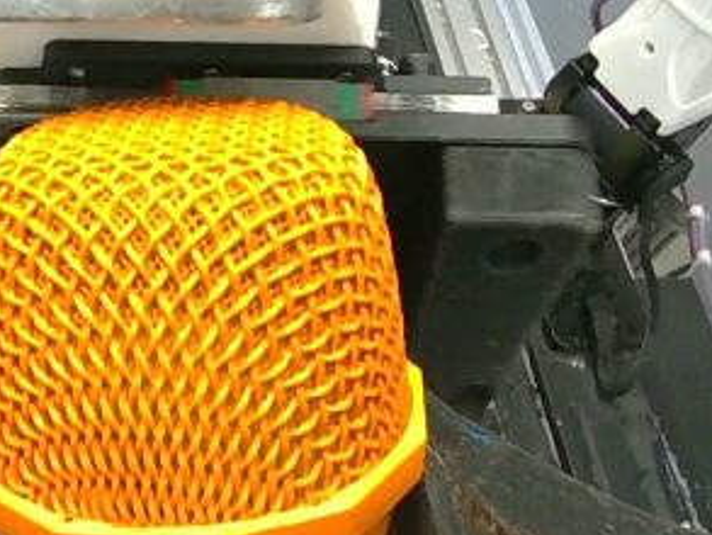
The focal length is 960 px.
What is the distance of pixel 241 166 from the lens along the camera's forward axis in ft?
0.29

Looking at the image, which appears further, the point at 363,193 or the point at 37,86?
the point at 37,86

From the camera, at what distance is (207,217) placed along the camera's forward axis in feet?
0.27

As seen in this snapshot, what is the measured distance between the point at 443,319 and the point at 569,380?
0.49 m

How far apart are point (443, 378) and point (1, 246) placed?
0.09 meters

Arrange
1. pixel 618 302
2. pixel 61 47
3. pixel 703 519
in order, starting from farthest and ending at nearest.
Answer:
pixel 618 302 → pixel 703 519 → pixel 61 47

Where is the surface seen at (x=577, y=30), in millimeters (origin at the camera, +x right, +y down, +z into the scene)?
(175, -191, 799)

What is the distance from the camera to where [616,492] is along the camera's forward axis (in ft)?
1.93

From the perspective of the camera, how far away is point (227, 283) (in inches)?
3.24

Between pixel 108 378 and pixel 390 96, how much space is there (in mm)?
80

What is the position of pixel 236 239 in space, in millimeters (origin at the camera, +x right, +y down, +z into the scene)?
(-11, -2, 84)

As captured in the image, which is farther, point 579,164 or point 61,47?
point 579,164

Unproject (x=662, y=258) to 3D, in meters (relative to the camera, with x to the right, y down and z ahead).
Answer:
(0.194, -0.006, 0.656)

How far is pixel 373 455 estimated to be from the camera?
0.09 metres

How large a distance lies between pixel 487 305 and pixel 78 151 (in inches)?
3.14

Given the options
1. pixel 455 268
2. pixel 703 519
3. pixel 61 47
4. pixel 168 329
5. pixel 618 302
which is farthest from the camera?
pixel 618 302

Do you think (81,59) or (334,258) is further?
(81,59)

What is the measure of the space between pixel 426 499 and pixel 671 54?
465 mm

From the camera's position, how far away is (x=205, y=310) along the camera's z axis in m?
0.08

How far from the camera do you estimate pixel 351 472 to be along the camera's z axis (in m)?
0.10

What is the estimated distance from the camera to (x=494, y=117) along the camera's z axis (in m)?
0.14

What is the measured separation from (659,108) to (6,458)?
49.4 centimetres

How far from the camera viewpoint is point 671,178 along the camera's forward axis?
0.58 metres
